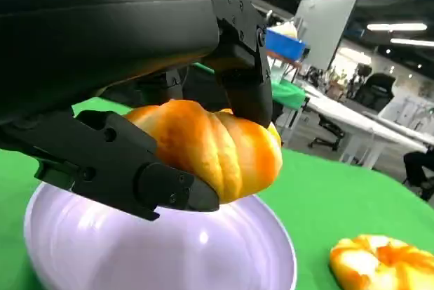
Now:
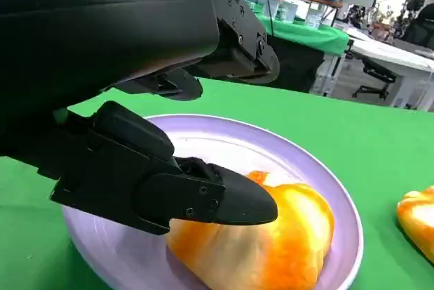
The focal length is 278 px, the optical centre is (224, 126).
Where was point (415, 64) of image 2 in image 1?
[360, 125]
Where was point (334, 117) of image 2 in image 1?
[286, 167]
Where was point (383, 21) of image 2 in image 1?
[338, 81]
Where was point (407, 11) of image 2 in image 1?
[357, 76]
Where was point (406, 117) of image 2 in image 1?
[351, 173]
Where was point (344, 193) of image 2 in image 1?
[286, 237]
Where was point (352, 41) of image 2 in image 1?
[308, 98]
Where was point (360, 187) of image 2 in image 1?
[301, 233]
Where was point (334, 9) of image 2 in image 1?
[294, 68]
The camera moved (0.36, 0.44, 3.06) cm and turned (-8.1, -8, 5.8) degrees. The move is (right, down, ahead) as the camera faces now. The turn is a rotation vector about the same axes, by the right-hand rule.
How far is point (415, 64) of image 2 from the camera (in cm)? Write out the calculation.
Same point in image 1: (360, 125)
Lens distortion: small
Corrected for the turn = (360, 125) rotated by (8.1, 8, -5.8) degrees = (412, 66)
Parallax in x = 412 - 415 = -3 px, too small to triangulate
Estimated depth ≈ 97.2 cm
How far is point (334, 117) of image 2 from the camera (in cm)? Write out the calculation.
Same point in image 1: (286, 167)
Lens distortion: small
Corrected for the turn = (286, 167) rotated by (8.1, 8, -5.8) degrees = (330, 120)
Parallax in x = 330 - 334 = -4 px, too small to triangulate
Estimated depth ≈ 43.7 cm
